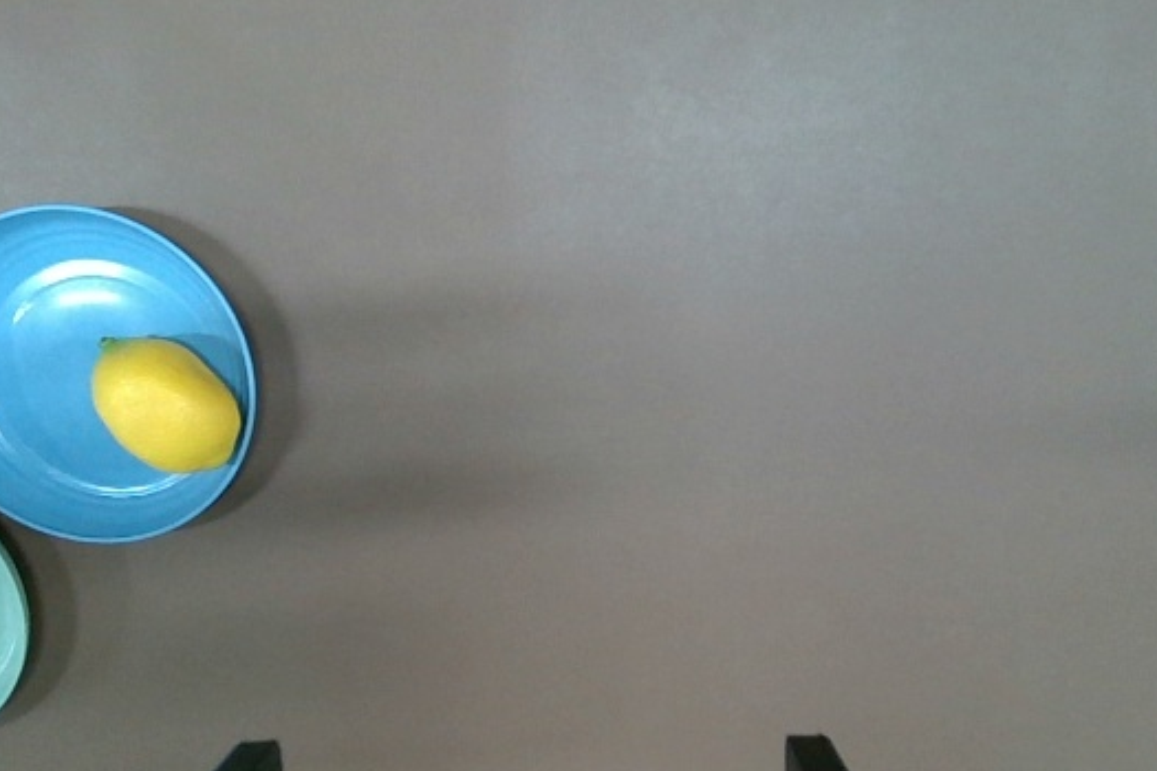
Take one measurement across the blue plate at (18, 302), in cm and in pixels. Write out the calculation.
Actual size ≈ 19.6 cm
Edges: (81, 208), (81, 540)
Size in pixels = 540 − 208 = 332 px
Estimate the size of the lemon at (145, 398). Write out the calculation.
Actual size ≈ 7.8 cm
Edges: (91, 384), (238, 424)
Size in pixels = √((238 − 91)² + (424 − 384)²) = 152 px
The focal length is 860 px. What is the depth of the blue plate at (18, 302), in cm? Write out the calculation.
Distance from the camera = focal length × actual size / size in pixels = 860 × 19.6 / 332 = 50.8 cm
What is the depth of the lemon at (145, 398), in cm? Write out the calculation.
Distance from the camera = focal length × actual size / size in pixels = 860 × 7.8 / 152 = 44.1 cm
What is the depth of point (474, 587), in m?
0.547
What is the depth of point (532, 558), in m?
0.543
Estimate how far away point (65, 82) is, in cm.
47.2
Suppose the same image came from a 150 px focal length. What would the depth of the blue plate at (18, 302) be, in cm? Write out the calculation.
Distance from the camera = focal length × actual size / size in pixels = 150 × 19.6 / 332 = 8.9 cm
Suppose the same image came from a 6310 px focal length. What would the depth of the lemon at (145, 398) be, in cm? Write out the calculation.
Distance from the camera = focal length × actual size / size in pixels = 6310 × 7.8 / 152 = 323.8 cm
